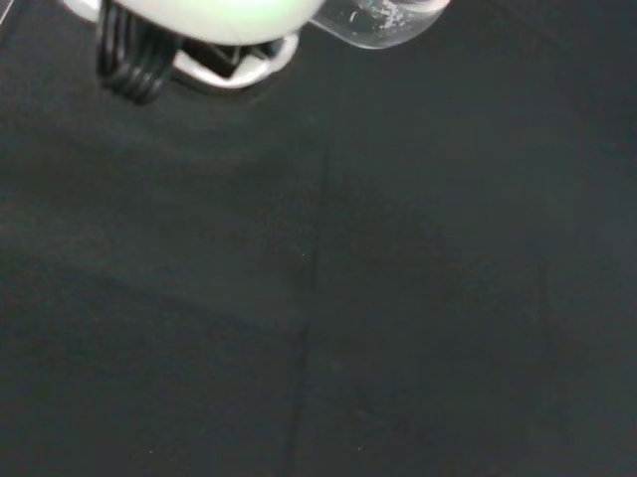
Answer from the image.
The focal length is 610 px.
**Question:** For this image, determine the depth of the surface at <150, 119>.
**Answer:** 35.7 cm

**Question:** What is the Euclidean distance between the surface at <150, 119> and the surface at <342, 456>?
**Answer:** 22.5 cm

**Question:** how much farther is the surface at <462, 208> compared to the surface at <76, 420>
**Answer:** 19.8 cm

